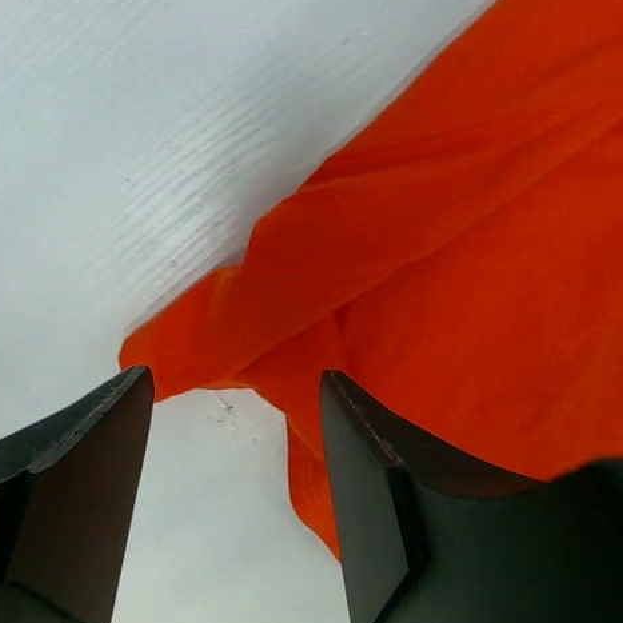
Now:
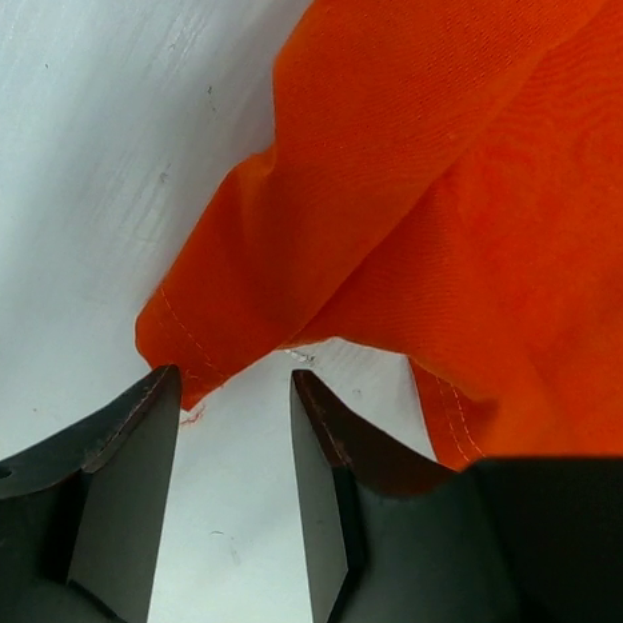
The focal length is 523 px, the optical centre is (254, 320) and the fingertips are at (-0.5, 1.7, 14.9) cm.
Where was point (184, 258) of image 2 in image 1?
[169, 309]
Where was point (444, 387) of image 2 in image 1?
[304, 448]
